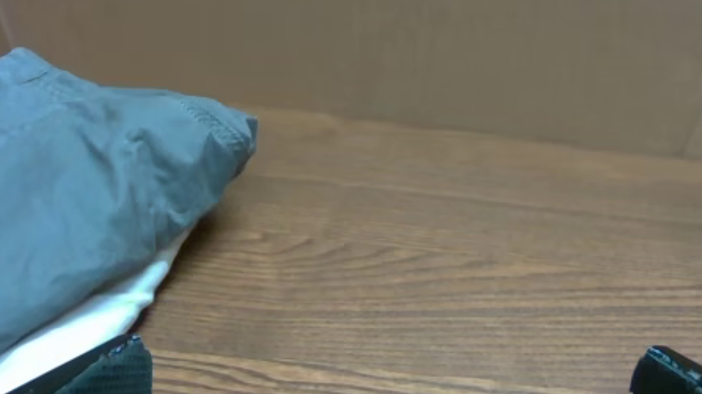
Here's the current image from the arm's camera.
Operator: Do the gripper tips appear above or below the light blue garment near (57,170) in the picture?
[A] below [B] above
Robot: [A] below
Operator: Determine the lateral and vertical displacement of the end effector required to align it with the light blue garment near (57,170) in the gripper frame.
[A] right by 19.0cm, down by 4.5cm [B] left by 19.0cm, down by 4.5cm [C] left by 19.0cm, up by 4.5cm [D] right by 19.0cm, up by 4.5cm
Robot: [B] left by 19.0cm, down by 4.5cm
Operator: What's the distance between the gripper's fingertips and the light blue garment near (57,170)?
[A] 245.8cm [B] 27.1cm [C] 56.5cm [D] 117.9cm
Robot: [B] 27.1cm
